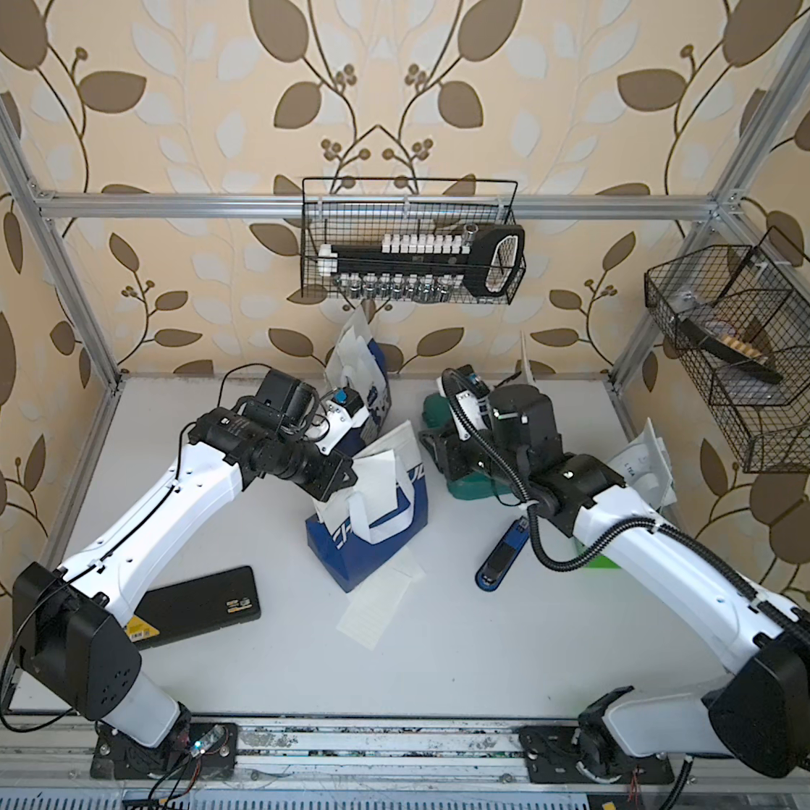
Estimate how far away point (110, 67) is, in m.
0.799
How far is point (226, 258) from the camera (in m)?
1.031
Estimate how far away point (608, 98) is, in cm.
81.4
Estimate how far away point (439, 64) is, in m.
0.784
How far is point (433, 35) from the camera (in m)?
0.753
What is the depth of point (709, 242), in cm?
95.4
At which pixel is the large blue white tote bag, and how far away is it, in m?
(356, 357), 1.008 m
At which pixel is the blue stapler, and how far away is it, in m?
(509, 546), 0.922 m
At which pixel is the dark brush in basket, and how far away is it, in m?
(732, 350), 0.759 m
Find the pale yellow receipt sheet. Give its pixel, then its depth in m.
(368, 606), 0.896 m
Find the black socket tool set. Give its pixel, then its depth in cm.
(481, 259), 85.3 cm
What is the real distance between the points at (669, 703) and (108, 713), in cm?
55.1
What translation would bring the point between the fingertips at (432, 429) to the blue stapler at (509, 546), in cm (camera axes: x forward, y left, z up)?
11.7, -15.5, -20.3
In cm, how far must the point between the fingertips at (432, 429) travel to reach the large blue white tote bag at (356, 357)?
26.6
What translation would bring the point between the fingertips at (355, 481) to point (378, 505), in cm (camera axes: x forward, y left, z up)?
0.8, -3.3, -3.6
